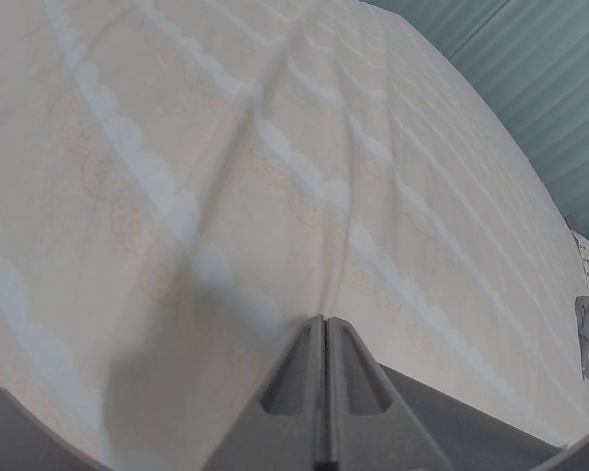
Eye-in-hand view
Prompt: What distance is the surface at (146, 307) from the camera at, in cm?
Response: I'd say 8cm.

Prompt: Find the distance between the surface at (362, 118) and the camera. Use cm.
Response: About 19cm from the camera.

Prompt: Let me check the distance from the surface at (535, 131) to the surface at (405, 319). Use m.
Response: Looks like 1.61m.

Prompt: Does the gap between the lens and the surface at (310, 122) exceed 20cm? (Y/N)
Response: N

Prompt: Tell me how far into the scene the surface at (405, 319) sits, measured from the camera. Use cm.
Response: Looks like 13cm.

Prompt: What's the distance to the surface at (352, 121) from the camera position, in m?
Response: About 0.18m from the camera.

